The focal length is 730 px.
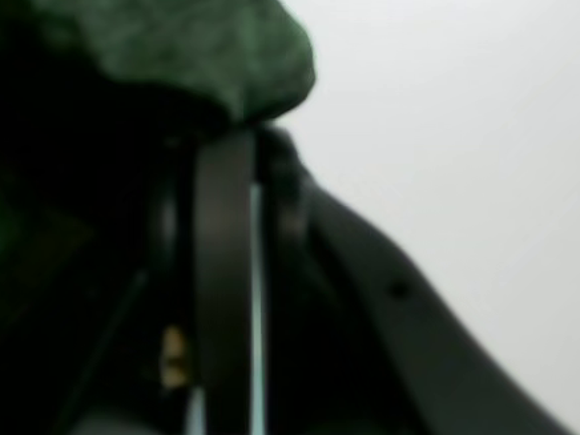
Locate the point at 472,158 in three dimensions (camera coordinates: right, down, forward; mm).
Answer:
(34, -11, 140)

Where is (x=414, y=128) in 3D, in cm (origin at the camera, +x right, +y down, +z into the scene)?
(2.2, -1.6, 13.5)

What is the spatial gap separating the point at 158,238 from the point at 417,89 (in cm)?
6.4

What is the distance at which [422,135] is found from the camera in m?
0.136

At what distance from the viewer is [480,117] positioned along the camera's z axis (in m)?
0.140

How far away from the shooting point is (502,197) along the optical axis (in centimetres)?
14.3

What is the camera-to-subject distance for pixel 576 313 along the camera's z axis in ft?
0.502

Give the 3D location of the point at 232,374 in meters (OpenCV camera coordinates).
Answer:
(-0.008, 0.020, 0.093)

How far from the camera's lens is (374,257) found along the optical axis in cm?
8.8

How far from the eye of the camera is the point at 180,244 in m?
0.094

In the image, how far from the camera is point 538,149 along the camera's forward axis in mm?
145

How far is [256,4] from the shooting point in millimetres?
103

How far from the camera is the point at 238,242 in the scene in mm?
92
